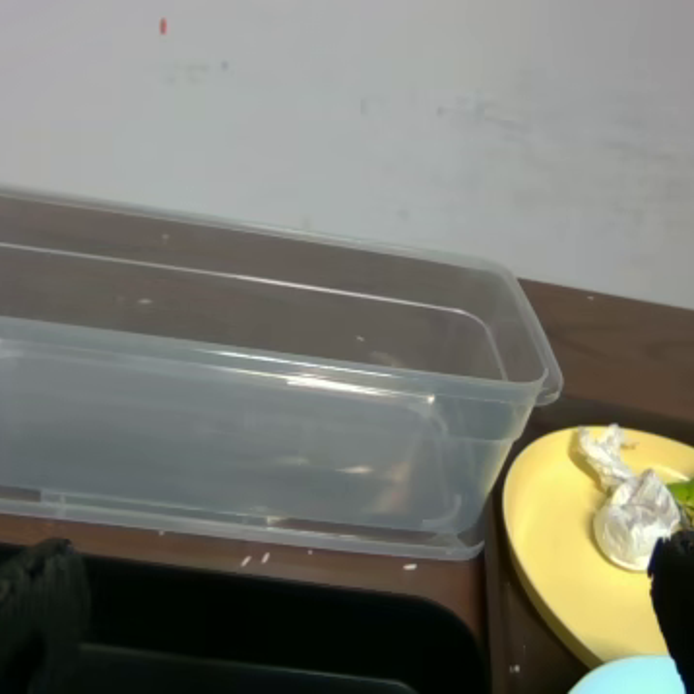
Query: find the forward offset of the yellow plate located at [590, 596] from the fingertips along the gripper's pointing direction
A: 5.8 inches
B: 3.5 inches
Result: A
Query: From the jaws, how far left or right is the yellow plate?
A: 4.3 inches right
B: 4.3 inches left
Result: A
Query: Teleop check: in the wrist view, should I jog up or down to line up with the yellow plate, and how far?
A: 6.6 inches up
B: 6.6 inches down
Result: B
